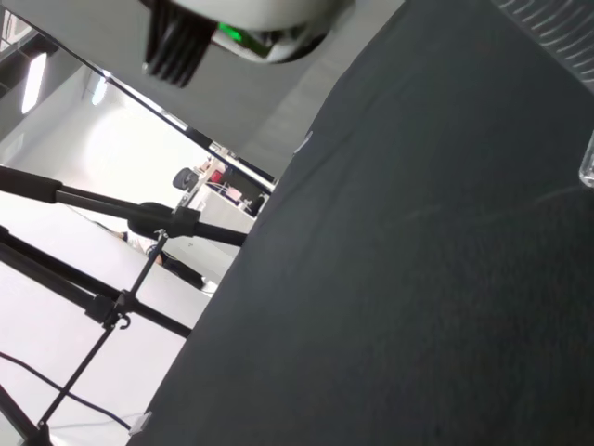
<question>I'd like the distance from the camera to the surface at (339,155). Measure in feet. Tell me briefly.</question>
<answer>Around 1.6 feet.</answer>
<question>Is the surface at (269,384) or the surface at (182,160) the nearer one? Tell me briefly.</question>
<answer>Closer: the surface at (269,384)</answer>
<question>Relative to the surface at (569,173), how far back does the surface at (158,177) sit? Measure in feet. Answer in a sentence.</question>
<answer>The gap is 18.2 feet.</answer>
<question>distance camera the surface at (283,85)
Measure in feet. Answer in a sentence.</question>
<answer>It's 5.8 feet away.</answer>
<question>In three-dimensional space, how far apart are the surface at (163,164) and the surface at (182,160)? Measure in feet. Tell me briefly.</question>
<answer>~0.6 feet</answer>
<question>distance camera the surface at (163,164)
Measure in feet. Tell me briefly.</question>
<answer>Roughly 18.8 feet from the viewpoint.</answer>
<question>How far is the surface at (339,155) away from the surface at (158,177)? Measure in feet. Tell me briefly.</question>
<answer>About 17.8 feet.</answer>
